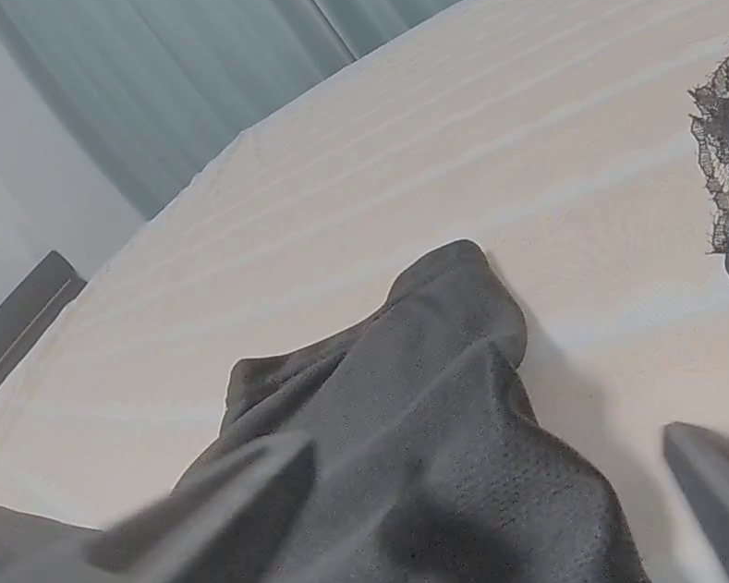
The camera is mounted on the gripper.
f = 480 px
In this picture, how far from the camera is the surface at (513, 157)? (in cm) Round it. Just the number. 24
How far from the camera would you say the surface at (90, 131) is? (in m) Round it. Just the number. 2.06
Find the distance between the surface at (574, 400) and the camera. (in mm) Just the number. 125
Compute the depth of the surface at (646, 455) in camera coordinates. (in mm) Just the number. 101
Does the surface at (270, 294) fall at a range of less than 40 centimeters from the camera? yes
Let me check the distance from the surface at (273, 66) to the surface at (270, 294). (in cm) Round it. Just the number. 138
